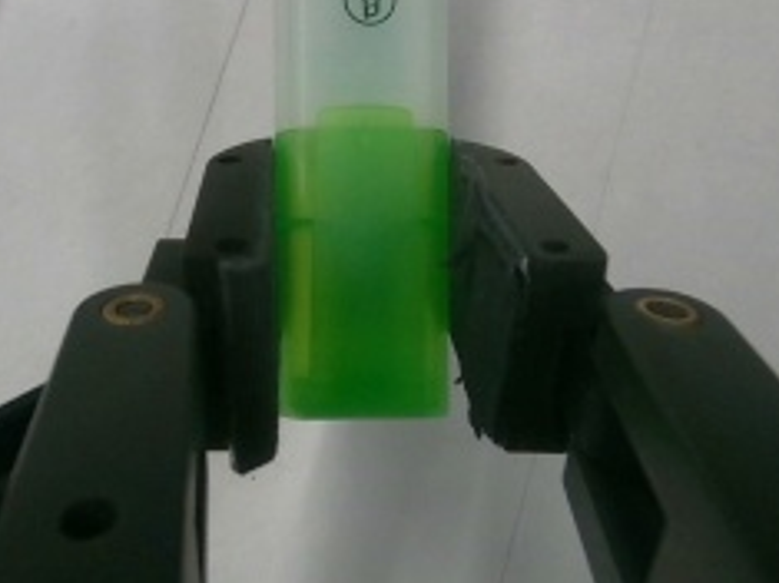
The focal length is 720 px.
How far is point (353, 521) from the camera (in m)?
0.155
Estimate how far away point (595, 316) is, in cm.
7.9
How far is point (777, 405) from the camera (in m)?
0.065
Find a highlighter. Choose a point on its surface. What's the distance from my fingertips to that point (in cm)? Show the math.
Where the fingertips would meet: pixel (343, 240), depth ≈ 10.8 cm
Highlighter: pixel (362, 87), depth ≈ 8.8 cm
Forward = object depth - fingertip depth = 8.8 - 10.8 = -2.0 cm
Right of the fingertips ≈ 0.2 cm
Down from the fingertips ≈ -1.8 cm
Total distance = sqrt(forward^2 + right^2 + down^2) = sqrt((-2.0)^2 + 0.2^2 + (-1.8)^2) = 2.7 cm
